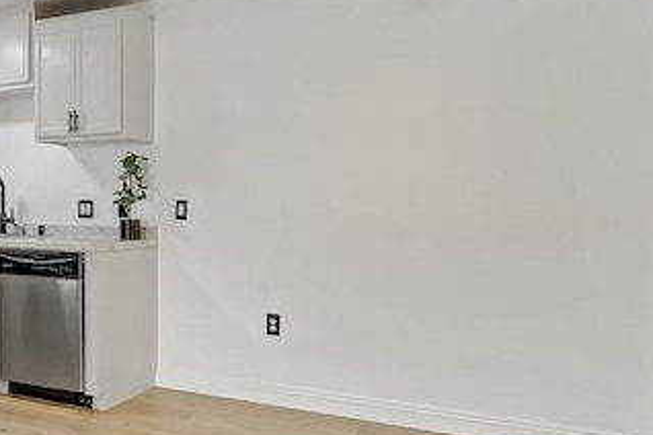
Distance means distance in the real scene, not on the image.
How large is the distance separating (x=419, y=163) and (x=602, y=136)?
78cm

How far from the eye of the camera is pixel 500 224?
124 inches

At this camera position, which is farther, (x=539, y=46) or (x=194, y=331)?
(x=194, y=331)

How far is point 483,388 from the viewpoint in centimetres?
318

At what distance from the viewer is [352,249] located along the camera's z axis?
11.0 feet

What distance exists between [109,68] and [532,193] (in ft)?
7.66

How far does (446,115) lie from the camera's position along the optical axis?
321 cm

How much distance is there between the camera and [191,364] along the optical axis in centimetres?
364

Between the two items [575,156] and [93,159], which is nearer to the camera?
[575,156]

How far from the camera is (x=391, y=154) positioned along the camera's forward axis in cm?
330

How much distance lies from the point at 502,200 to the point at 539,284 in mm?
418

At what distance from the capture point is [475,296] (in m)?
3.19

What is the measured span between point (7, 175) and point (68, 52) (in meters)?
1.14

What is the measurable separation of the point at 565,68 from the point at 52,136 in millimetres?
2782

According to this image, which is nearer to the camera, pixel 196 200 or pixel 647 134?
pixel 647 134

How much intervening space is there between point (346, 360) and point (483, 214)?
1.02m

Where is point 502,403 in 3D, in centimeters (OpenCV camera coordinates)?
(80, 88, 316)

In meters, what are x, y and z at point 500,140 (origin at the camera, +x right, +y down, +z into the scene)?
(0.79, -0.37, 3.14)

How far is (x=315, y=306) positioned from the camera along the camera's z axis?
11.2 ft

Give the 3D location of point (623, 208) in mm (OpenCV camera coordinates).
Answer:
(1251, -42, 2997)

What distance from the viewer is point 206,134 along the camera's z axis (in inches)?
142
